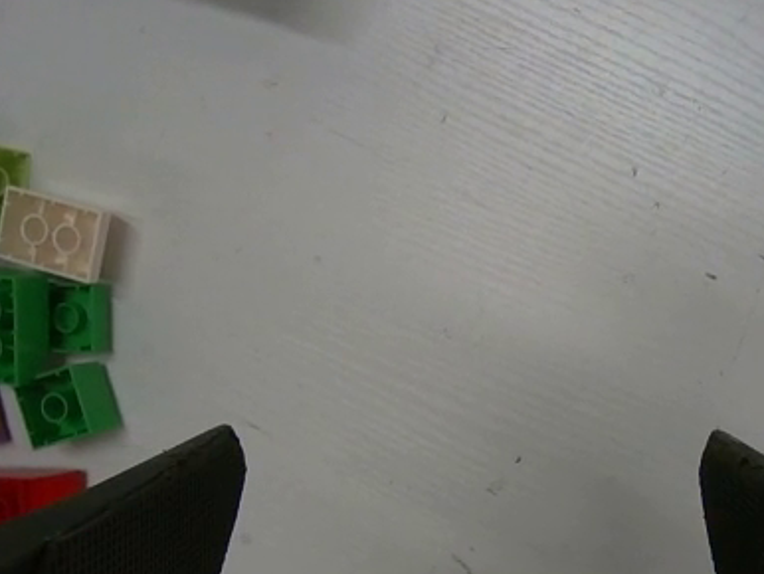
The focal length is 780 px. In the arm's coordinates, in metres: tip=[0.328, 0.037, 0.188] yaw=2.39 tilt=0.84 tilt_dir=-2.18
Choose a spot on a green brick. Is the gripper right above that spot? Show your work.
Green brick: pixel (68, 404)
Going straight down, the gripper lands at: (553, 376)
Error right in the image ~ -0.212 m
Error up in the image ~ -0.016 m
Image right, in the arm's axes = (cos(yaw), sin(yaw)) = (cos(2.39), sin(2.39)) = (-0.731, 0.683)
Image up, in the arm's axes = (-sin(yaw), cos(yaw)) = (-0.683, -0.731)
Move = error right * image right + error up * image up = -0.212 * (-0.731, 0.683) + (-0.016) * (-0.683, -0.731) = (0.166, -0.133) m
Goal = tip + move = (0.328, 0.037) + (0.166, -0.133) = (0.494, -0.096) m
Length of the move = sqrt(0.166**2 + (-0.133)**2) = 0.213 m
Lined up (within 0.02 m)? 0.213 >= 0.02, so no
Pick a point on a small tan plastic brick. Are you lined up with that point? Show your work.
Small tan plastic brick: pixel (54, 236)
Going straight down, the gripper lands at: (553, 376)
Error right in the image ~ -0.215 m
Error up in the image ~ 0.057 m
Image right, in the arm's axes = (cos(yaw), sin(yaw)) = (cos(2.39), sin(2.39)) = (-0.731, 0.683)
Image up, in the arm's axes = (-sin(yaw), cos(yaw)) = (-0.683, -0.731)
Move = error right * image right + error up * image up = -0.215 * (-0.731, 0.683) + 0.057 * (-0.683, -0.731) = (0.118, -0.189) m
Goal = tip + move = (0.328, 0.037) + (0.118, -0.189) = (0.446, -0.152) m
Length of the move = sqrt(0.118**2 + (-0.189)**2) = 0.223 m
Lined up (within 0.02 m)? 0.223 >= 0.02, so no
